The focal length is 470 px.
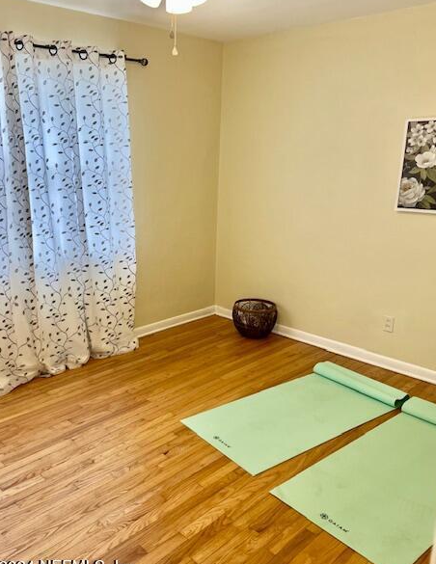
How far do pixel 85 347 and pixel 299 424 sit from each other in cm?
161

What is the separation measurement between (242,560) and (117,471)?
755mm

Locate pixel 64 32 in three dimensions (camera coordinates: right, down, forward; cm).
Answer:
(-98, -159, 302)

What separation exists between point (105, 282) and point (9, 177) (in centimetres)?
97

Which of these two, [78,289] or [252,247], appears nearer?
[78,289]

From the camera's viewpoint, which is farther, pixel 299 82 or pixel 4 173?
pixel 299 82

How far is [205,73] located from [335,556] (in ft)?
11.6

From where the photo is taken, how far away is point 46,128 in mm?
2929

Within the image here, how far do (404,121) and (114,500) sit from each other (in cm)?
280

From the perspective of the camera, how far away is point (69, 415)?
2.71m

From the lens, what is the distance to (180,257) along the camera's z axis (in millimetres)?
4092

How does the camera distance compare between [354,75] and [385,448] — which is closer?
[385,448]

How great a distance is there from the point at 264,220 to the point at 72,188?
1.62 meters

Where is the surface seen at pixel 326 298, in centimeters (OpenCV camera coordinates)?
(85, 13, 369)

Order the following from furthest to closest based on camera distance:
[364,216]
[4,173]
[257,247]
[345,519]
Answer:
[257,247], [364,216], [4,173], [345,519]

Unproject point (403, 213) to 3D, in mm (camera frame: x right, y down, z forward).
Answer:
(1247, -460, 3173)

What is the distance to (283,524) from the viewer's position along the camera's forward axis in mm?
1928

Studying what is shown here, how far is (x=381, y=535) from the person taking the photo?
1888 mm

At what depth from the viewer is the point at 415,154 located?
3.05 meters

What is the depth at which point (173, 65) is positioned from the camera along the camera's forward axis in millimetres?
3663

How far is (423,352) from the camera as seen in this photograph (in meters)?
3.21

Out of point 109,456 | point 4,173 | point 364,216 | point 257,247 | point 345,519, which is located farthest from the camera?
point 257,247

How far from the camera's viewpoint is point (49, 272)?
3.09 meters
